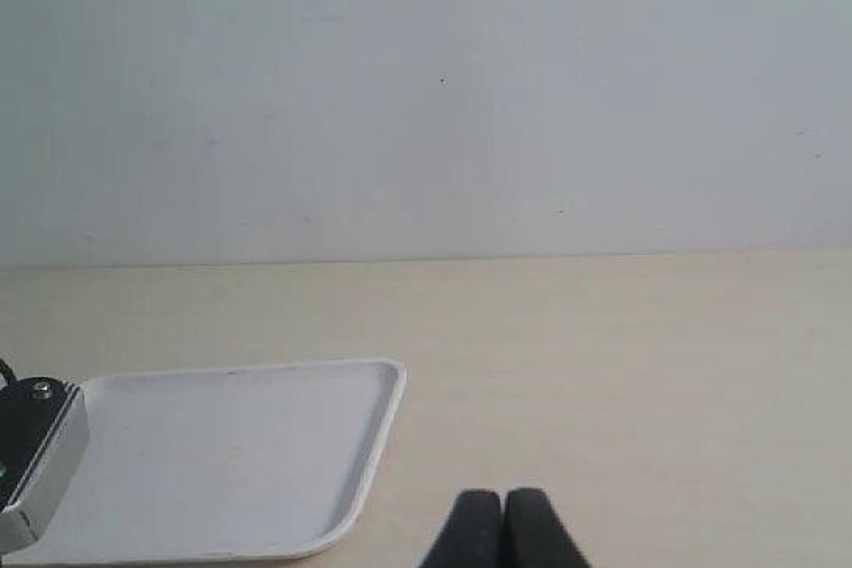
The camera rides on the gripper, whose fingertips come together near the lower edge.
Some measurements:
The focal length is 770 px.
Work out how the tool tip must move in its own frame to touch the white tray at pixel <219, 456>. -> 6.8 inches left; 6.6 inches down; 12.9 inches forward
